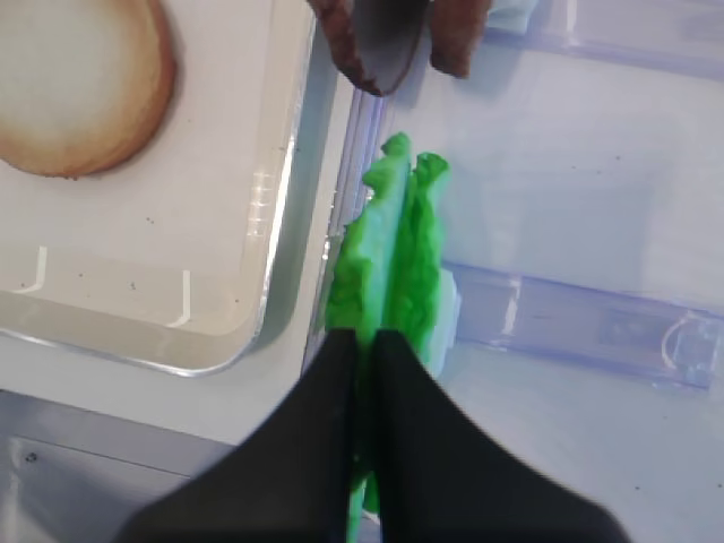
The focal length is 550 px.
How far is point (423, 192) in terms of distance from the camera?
0.157 metres

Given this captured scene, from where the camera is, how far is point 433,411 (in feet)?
0.278

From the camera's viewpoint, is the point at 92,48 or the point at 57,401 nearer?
the point at 92,48

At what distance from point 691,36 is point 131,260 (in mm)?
254

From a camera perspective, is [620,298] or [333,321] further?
[620,298]

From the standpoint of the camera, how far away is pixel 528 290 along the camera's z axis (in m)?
0.236

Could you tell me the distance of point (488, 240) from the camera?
0.236 meters

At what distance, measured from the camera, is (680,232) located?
229 mm

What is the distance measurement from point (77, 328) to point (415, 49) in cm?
18.6

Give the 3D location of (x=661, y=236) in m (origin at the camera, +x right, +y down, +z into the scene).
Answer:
(0.122, -0.007, 0.230)

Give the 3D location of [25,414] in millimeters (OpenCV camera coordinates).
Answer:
(-323, 152, 529)

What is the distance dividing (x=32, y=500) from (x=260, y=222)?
1.528 ft

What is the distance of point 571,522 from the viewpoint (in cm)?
5.4

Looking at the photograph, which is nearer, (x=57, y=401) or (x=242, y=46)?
(x=242, y=46)

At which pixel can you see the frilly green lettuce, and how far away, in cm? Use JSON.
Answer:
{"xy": [398, 243], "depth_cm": 14.8}

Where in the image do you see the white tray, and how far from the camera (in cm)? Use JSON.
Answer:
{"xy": [278, 215], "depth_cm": 23.3}

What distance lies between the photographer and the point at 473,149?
23.4 cm

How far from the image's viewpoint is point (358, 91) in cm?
23.6

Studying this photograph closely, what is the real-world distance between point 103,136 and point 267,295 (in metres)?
0.094
